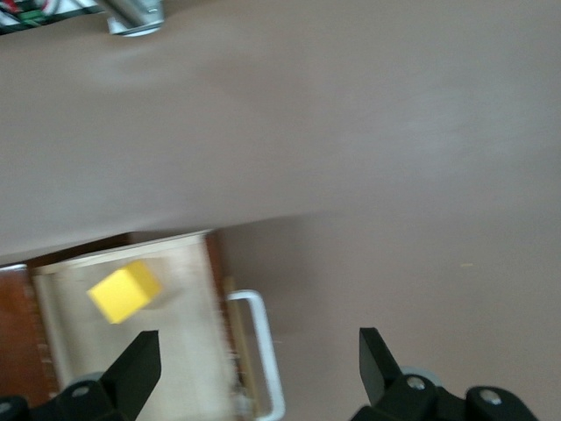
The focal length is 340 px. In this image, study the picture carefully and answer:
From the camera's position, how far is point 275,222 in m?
0.526

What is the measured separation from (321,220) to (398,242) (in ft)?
0.398

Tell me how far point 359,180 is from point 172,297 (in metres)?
0.310

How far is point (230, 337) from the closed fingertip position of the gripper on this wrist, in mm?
258

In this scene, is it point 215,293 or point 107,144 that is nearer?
point 215,293

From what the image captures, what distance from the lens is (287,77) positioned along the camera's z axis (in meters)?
0.505

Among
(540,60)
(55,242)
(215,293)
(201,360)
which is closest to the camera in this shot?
(215,293)

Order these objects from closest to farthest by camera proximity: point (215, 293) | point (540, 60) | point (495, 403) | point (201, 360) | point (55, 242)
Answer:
point (495, 403)
point (215, 293)
point (201, 360)
point (540, 60)
point (55, 242)

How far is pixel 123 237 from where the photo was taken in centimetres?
52.7

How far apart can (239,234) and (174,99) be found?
0.231 m

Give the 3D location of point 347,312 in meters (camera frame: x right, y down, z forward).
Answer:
(0.101, 0.158, 0.530)

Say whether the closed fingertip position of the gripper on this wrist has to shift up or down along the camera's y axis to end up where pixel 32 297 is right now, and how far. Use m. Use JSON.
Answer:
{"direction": "down", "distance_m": 0.029}

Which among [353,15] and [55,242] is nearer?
[353,15]

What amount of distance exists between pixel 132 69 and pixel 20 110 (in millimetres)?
200

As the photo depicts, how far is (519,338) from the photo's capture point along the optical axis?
0.511m

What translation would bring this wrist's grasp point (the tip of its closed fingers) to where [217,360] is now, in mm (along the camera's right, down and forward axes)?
(-70, 125, 258)

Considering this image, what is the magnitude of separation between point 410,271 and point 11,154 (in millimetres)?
664

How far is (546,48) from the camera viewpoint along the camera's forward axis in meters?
0.472

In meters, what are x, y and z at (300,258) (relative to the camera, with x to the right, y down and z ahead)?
(0.027, 0.072, 0.528)

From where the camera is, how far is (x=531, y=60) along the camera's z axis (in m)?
0.475

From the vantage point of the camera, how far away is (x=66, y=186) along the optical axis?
54.6 cm

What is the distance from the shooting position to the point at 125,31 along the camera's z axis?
1.668 feet

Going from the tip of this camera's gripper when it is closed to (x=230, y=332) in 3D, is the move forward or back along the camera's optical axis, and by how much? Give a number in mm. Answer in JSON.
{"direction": "forward", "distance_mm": 238}

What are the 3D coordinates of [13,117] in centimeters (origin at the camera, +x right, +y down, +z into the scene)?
(-43.5, -15.2, 54.3)

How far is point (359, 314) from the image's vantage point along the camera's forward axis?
1.733ft

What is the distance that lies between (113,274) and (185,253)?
3.27 inches
